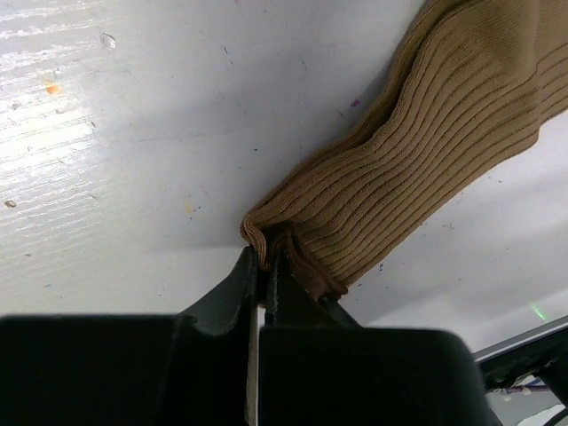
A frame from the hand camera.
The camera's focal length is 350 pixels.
The lateral move that lines the hand up with the tan-brown ribbed fabric sock at x=477, y=79 is 0.080 m to the right.
Along where the gripper points, the separation between its tips and the tan-brown ribbed fabric sock at x=477, y=79 is 0.043 m.
